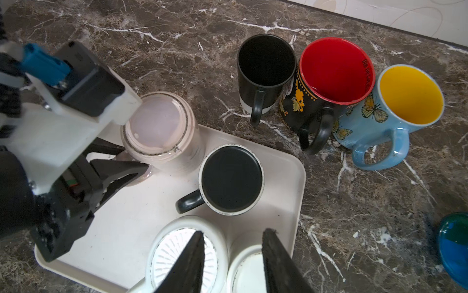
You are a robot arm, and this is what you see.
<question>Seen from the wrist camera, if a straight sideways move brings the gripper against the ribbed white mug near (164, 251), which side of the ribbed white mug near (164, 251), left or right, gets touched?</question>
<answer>right</answer>
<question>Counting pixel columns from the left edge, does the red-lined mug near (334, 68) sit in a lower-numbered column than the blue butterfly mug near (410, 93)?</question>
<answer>yes</answer>
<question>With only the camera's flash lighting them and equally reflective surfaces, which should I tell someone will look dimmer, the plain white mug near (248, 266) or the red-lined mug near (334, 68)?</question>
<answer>the red-lined mug</answer>
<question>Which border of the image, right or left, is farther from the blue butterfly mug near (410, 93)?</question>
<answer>left</answer>
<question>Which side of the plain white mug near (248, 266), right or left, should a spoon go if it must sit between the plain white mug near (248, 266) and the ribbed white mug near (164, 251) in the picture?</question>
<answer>left</answer>
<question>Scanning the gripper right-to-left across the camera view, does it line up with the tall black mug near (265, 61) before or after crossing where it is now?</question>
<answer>before</answer>
